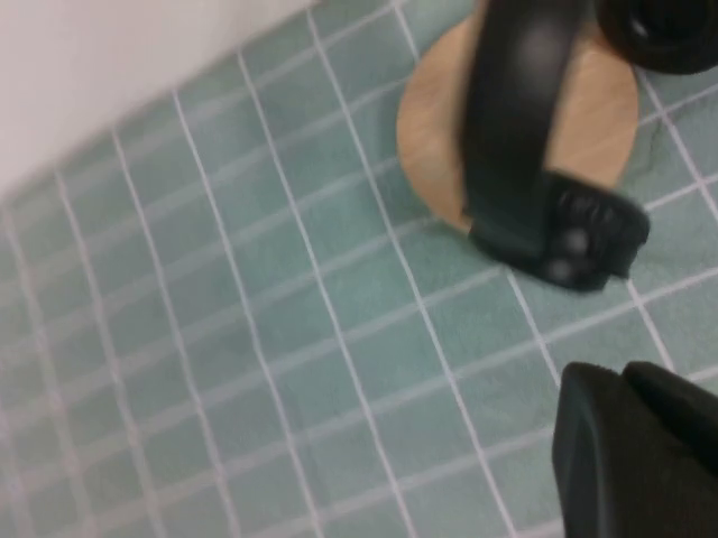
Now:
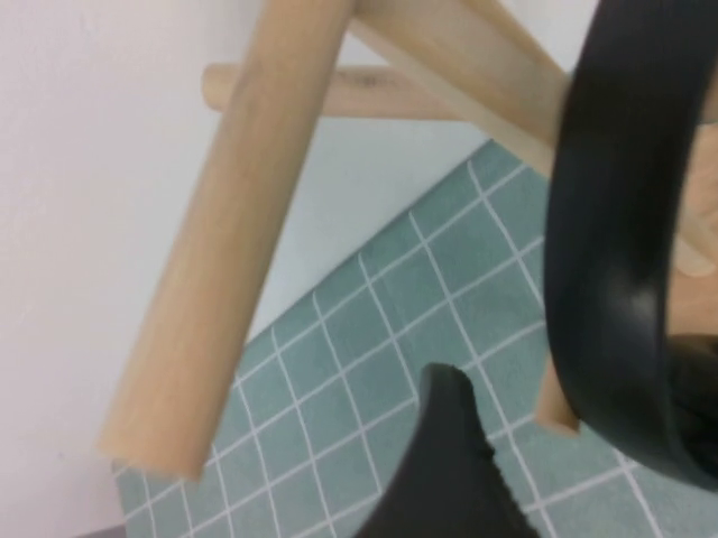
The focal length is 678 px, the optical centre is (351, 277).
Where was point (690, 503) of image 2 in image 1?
[480, 344]
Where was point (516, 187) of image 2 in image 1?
[366, 64]
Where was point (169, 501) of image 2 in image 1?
out of view
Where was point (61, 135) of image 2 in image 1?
out of view
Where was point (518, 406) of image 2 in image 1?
[341, 264]
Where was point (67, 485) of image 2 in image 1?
out of view
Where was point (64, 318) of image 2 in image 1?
out of view
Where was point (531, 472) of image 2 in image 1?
[345, 322]
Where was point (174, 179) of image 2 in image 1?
out of view
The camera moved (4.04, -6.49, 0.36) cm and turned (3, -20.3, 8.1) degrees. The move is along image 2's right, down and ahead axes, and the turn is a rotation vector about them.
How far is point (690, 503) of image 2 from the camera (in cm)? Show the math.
Match in image 1: (480, 344)
Lens distortion: small
Corrected for the turn = (480, 344) rotated by (-3, 20.3, -8.1) degrees = (774, 352)
Shift in y = 352 - 503 = -151 px
Pixels from centre = 352 - 277 = 75 px
Depth = (focal length · move down - pixels from centre · move ahead) / shift = (678 · (-6.49) - 75 · 0.36) / (-151) = (-4400.22 - 27) / (-151) = -4427.22 / (-151) = 29.3 cm
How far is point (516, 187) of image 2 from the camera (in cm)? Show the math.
Match in image 1: (366, 64)
Lens distortion: small
Corrected for the turn = (366, 64) rotated by (-3, 20.3, -8.1) degrees = (585, 72)
Shift in y = 72 - 187 = -115 px
Pixels from centre = 72 - 277 = -205 px
Depth = (focal length · move down - pixels from centre · move ahead) / shift = (678 · (-6.49) - (-205) · 0.36) / (-115) = (-4400.22 - (-73.8)) / (-115) = -4326.42 / (-115) = 37.6 cm
